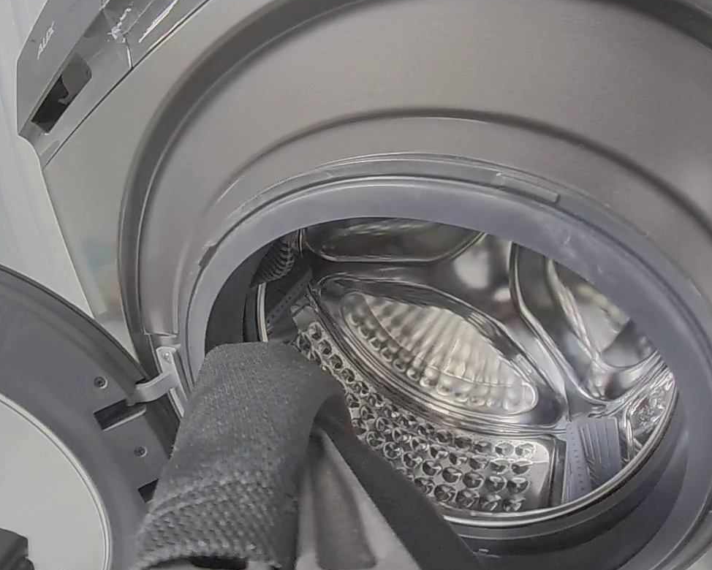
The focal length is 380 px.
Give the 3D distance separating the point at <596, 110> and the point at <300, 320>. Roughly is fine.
Around 50 cm, point to point.
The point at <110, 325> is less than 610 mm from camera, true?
yep
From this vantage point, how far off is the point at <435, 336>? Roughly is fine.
Around 52 cm.
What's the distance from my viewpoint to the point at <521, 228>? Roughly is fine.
Estimated at 13 cm.
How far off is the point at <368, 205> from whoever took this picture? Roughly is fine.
The point at <368, 205> sits about 15 cm away.
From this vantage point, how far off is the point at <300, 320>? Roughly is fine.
The depth is 56 cm.
